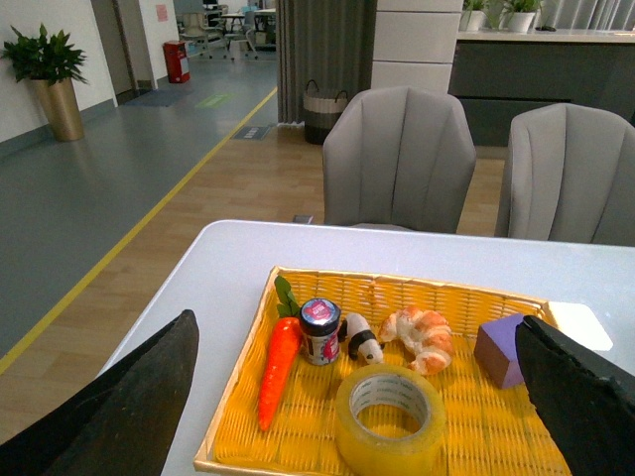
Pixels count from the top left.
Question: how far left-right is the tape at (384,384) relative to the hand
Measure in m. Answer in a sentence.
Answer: Measured sideways from the fingers, the position of the tape at (384,384) is 0.067 meters to the right.

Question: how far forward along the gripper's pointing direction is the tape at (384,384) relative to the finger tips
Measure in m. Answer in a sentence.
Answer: To be level with the tape at (384,384), the gripper must still advance 0.223 meters.

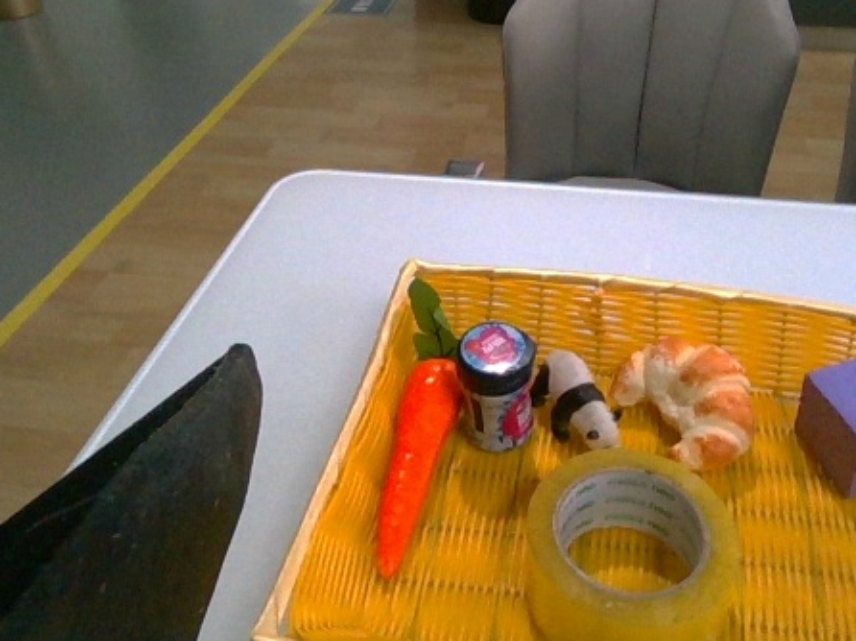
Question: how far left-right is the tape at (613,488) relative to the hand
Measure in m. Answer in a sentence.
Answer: Measured sideways from the fingers, the position of the tape at (613,488) is 0.063 meters to the right.

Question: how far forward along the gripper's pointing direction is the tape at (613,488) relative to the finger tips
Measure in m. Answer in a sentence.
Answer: To be level with the tape at (613,488), the gripper must still advance 0.223 meters.

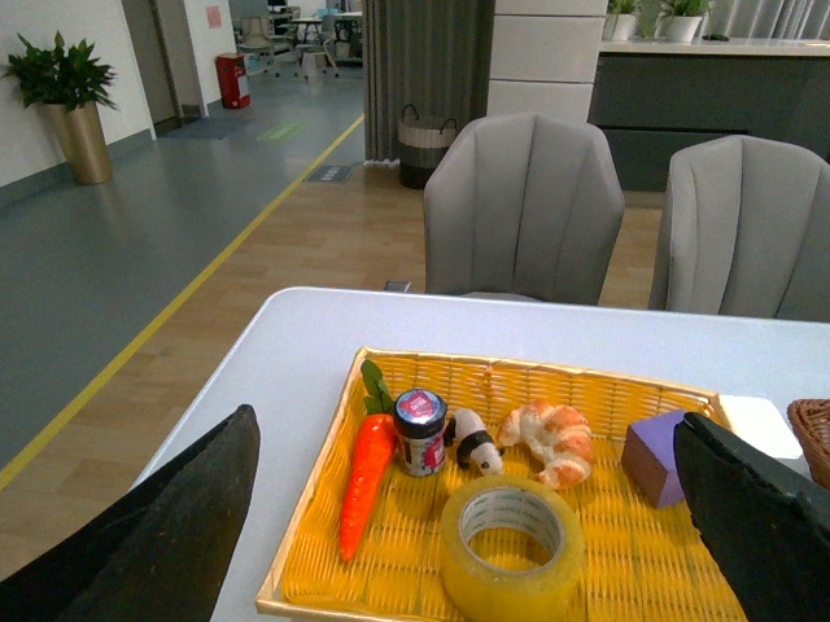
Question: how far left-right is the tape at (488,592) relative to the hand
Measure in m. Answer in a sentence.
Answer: Measured sideways from the fingers, the position of the tape is 0.044 meters to the right.

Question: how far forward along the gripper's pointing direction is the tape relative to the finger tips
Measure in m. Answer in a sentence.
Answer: To be level with the tape, the gripper must still advance 0.139 meters.

